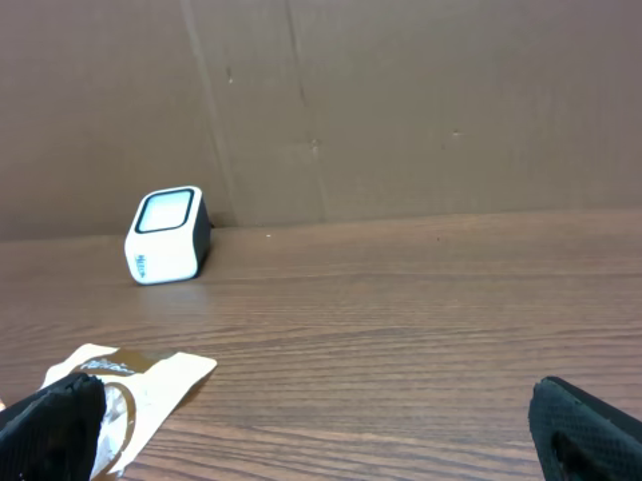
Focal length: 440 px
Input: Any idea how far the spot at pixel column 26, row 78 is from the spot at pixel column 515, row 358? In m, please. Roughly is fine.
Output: 0.79 m
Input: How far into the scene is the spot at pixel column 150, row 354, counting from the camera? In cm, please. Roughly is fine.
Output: 43 cm
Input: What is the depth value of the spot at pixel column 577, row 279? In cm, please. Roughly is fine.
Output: 43 cm
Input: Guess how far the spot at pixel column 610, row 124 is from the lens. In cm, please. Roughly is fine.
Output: 51 cm
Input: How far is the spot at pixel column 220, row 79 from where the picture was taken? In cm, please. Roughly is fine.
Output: 60 cm
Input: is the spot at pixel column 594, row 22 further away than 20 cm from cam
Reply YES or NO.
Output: YES
